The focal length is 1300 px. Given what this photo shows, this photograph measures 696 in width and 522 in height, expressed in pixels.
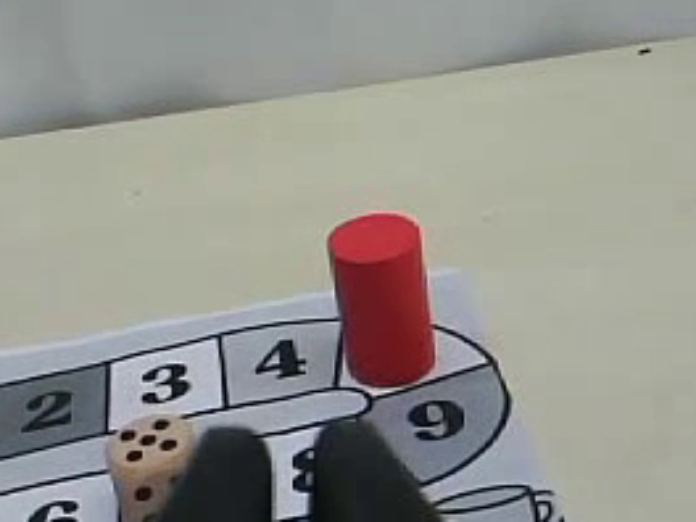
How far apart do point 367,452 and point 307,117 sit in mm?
579

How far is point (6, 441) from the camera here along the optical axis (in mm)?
477

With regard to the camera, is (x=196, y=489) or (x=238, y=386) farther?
(x=238, y=386)

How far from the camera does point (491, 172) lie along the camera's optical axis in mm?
605

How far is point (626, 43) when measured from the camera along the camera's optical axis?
709 mm

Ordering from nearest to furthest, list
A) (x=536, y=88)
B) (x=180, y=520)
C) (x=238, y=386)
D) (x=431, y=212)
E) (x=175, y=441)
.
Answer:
(x=180, y=520), (x=175, y=441), (x=238, y=386), (x=431, y=212), (x=536, y=88)

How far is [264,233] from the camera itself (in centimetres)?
58.5

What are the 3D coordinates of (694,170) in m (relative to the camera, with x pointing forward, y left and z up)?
(0.583, -0.151, 0.040)

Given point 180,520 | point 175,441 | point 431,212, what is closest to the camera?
point 180,520

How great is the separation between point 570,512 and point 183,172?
30.7cm

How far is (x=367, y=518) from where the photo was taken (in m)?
0.10

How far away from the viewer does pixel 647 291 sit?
507mm

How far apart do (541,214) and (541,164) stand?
47mm

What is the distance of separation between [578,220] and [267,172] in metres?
0.16

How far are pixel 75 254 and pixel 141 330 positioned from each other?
0.269 ft

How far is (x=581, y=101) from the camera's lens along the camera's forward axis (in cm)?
65.7

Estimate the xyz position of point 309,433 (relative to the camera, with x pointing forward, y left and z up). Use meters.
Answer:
(0.457, 0.014, -0.060)

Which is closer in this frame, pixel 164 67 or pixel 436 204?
pixel 436 204

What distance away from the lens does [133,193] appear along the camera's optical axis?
2.087 feet

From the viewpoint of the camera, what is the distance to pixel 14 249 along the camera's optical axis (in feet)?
1.98

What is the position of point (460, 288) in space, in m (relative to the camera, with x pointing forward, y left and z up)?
(0.524, -0.044, -0.011)

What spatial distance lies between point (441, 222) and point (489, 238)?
1.00 inches

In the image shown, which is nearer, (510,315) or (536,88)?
(510,315)
